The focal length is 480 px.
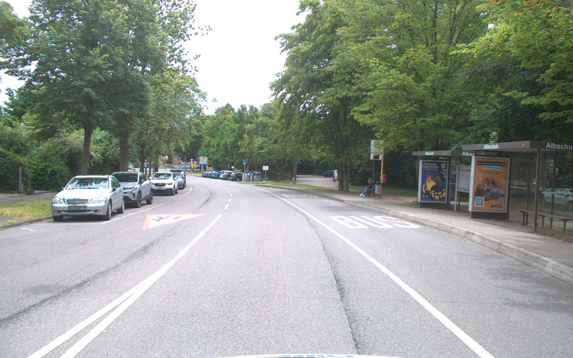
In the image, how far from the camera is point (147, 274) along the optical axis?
744 cm

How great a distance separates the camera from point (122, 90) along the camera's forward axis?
22997mm

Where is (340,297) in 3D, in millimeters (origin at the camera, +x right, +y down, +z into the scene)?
(623, 1472, 6139)

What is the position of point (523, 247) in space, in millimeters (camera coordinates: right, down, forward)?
(4357, 1278, 9025)

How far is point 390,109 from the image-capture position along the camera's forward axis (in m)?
22.6

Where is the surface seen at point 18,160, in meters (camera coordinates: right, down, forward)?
(-14.47, -0.80, 25.57)

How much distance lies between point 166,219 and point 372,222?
260 inches

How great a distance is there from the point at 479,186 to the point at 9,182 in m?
23.0

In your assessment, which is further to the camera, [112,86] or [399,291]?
[112,86]

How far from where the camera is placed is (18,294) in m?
6.29

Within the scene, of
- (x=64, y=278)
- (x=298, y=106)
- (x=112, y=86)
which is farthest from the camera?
(x=298, y=106)

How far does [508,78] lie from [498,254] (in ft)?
52.7

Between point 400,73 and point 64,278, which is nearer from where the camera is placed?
point 64,278

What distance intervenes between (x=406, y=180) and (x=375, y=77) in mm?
23456

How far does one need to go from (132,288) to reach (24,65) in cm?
1856

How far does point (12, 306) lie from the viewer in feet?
18.6

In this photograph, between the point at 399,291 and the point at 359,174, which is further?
the point at 359,174

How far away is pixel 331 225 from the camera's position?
14.4 m

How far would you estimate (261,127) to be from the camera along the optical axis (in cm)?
6961

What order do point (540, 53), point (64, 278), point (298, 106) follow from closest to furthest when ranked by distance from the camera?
1. point (64, 278)
2. point (540, 53)
3. point (298, 106)

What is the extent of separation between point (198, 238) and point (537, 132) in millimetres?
19188

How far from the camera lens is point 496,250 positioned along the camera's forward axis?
9820mm

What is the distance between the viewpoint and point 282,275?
7.42 metres
